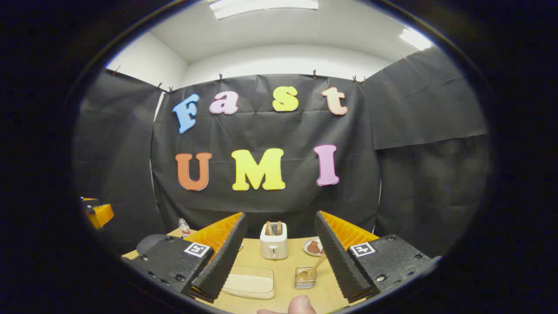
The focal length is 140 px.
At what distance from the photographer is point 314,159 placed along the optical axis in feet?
3.120

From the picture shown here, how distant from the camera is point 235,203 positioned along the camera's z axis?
2.880 feet

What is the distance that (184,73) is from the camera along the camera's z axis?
100.3 centimetres

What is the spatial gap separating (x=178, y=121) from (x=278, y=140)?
0.851 metres

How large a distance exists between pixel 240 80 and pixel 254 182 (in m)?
0.937

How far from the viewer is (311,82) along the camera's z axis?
101.2 cm

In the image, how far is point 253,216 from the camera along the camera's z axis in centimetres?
87.3

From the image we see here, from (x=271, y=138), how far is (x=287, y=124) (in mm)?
163

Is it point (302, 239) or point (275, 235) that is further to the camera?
point (302, 239)

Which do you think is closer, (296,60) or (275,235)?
(275,235)

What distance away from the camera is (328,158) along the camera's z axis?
94.8cm

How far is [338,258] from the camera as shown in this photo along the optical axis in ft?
0.207

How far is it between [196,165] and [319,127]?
0.945 metres

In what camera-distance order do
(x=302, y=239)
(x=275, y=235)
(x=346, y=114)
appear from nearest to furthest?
(x=275, y=235), (x=302, y=239), (x=346, y=114)

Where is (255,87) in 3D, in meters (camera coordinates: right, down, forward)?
(-0.194, -0.646, 0.969)

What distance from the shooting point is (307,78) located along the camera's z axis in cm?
100.7

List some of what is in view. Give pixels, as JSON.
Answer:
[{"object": "wooden table", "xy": [283, 279]}]

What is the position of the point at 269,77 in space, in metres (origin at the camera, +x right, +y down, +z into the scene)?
(-0.087, -0.779, 0.982)
